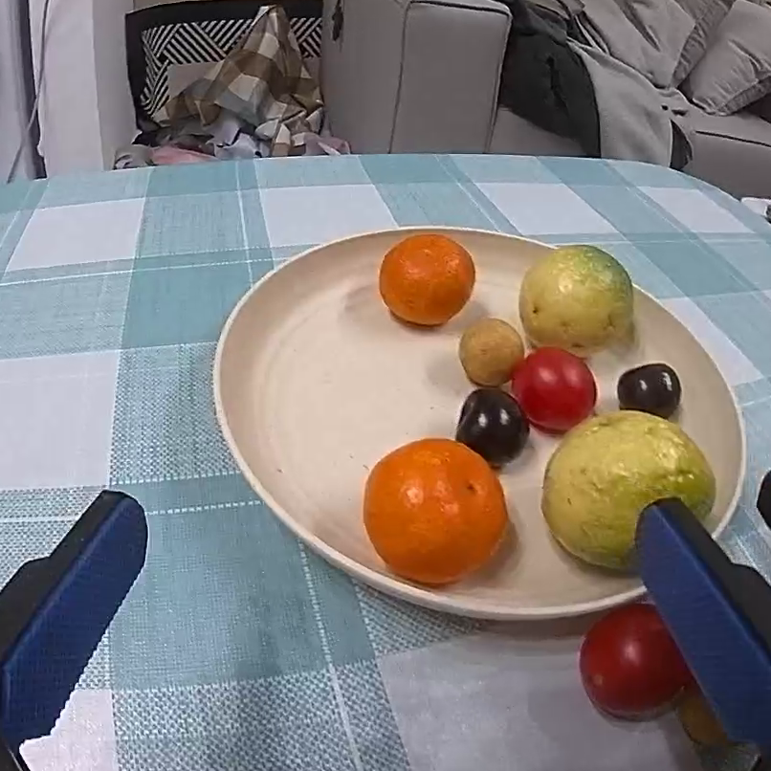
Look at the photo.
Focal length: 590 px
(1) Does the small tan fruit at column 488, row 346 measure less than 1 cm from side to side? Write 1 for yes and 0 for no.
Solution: 0
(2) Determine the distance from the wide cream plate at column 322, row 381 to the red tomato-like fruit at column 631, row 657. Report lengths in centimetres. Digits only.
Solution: 14.7
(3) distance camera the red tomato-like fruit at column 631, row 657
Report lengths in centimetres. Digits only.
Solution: 12.1
